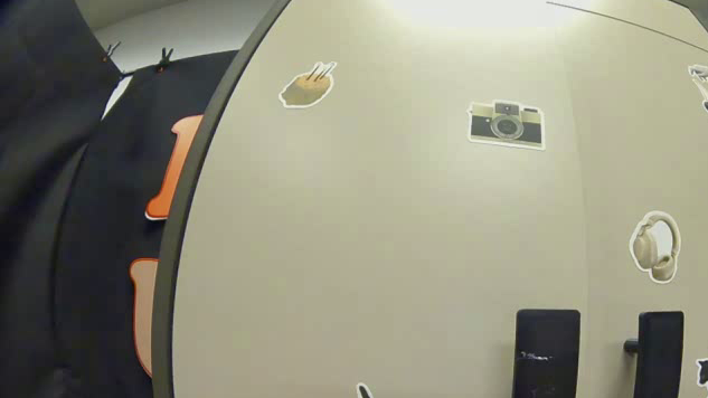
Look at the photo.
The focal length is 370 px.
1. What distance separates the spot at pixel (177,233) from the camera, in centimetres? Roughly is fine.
about 22 cm
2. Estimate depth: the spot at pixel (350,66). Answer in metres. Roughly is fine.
about 0.26 m
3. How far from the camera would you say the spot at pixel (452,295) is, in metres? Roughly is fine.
about 0.17 m
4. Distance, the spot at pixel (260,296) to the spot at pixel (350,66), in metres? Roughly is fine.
about 0.19 m
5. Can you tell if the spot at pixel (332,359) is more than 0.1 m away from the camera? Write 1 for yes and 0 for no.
1
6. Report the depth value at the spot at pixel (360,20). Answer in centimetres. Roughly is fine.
about 28 cm
